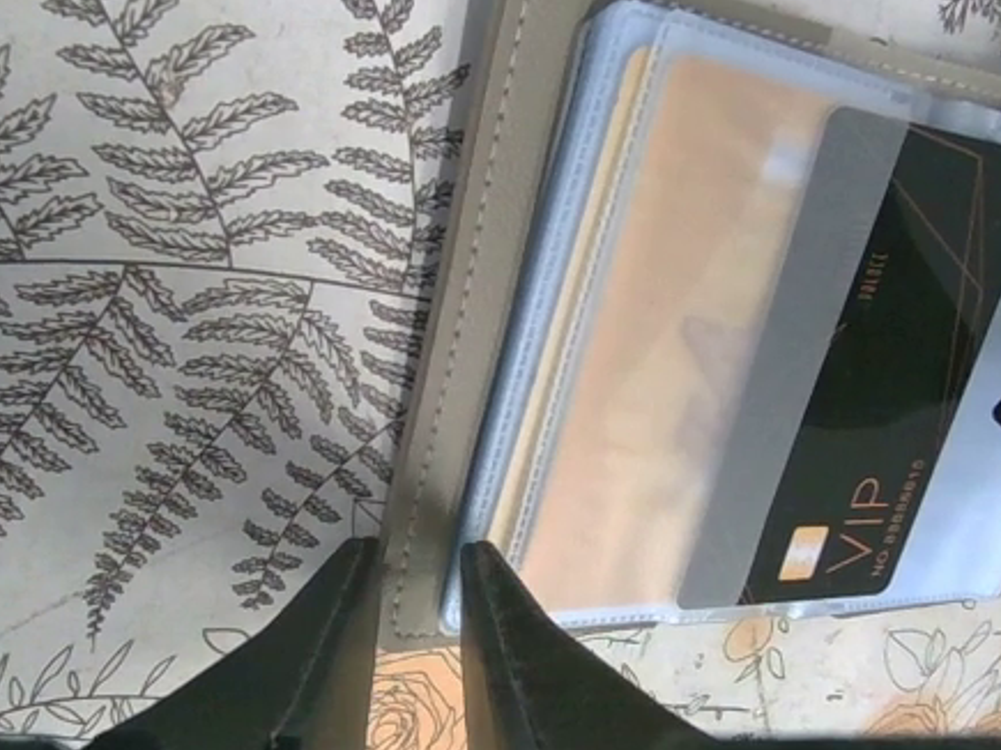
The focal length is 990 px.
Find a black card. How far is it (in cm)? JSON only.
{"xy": [926, 380], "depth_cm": 17.5}
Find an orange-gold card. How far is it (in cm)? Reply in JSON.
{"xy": [673, 332], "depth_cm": 15.0}
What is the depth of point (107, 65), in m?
0.112
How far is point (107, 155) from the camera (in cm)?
11.5
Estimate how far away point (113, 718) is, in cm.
14.2
